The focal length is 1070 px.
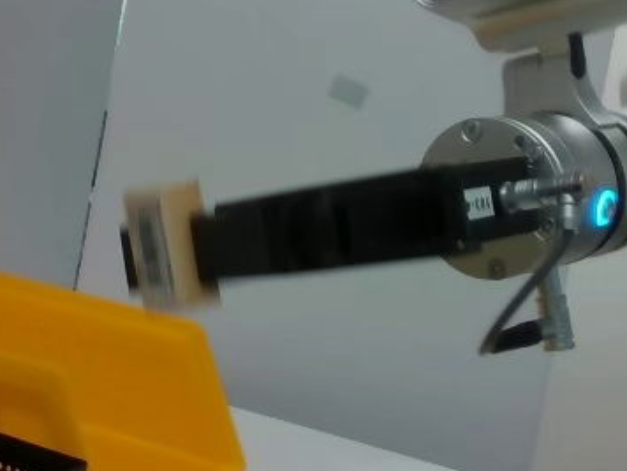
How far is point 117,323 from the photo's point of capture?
51.5cm

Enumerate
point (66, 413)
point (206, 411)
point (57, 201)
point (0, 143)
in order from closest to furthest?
point (66, 413), point (206, 411), point (0, 143), point (57, 201)

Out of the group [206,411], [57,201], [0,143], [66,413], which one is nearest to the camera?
[66,413]

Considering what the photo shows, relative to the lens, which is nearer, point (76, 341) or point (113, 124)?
point (76, 341)

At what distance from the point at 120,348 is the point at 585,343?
266.5 centimetres

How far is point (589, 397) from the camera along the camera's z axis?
9.935 ft

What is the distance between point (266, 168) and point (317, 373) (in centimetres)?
17.6

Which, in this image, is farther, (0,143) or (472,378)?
(472,378)

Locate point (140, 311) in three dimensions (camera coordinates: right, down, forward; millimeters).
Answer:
(-85, 37, 521)

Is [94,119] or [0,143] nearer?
[0,143]

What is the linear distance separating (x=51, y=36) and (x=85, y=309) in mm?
332

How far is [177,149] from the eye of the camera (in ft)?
2.940

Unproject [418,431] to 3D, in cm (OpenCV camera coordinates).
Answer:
(8.5, 16.1, 90.5)

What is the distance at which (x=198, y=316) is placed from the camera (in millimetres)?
908

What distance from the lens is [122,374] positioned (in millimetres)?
514

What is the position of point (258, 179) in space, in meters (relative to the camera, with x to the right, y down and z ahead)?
(-0.046, -0.047, 0.896)

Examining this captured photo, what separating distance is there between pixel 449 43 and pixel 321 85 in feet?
0.359

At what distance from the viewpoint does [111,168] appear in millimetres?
899

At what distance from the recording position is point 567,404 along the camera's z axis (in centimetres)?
302.4

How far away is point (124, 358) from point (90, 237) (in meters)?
0.405

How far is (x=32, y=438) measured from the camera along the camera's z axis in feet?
1.274

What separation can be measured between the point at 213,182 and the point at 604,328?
232.7cm

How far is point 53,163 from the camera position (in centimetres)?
82.4
